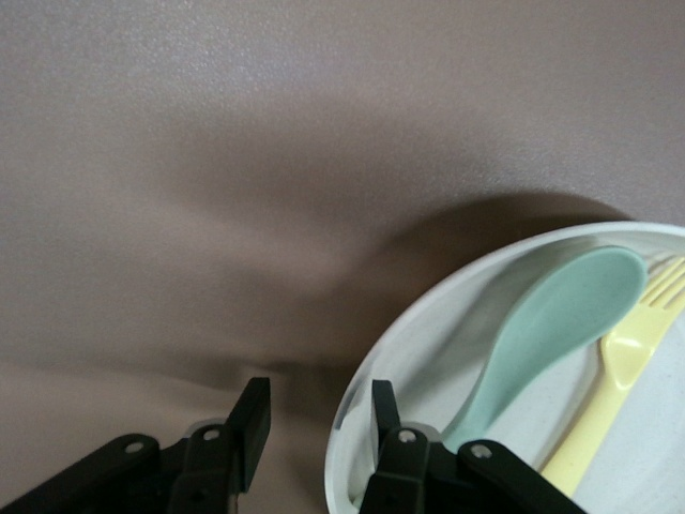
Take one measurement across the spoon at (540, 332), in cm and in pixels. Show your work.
Actual size ~ 7.8 cm
Opposite edges: (471, 391), (636, 253)
Size in the image = sqrt((636 - 471)**2 + (391 - 253)**2) = 215 px
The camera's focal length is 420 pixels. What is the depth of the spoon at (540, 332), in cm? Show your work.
Depth = focal length * actual size / size in the image = 420 * 7.8 / 215 = 15.2 cm
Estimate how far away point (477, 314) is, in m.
0.17
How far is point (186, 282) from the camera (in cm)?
15.4
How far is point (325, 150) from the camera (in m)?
0.14
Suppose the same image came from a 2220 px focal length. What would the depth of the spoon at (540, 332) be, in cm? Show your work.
Depth = focal length * actual size / size in the image = 2220 * 7.8 / 215 = 80.5 cm
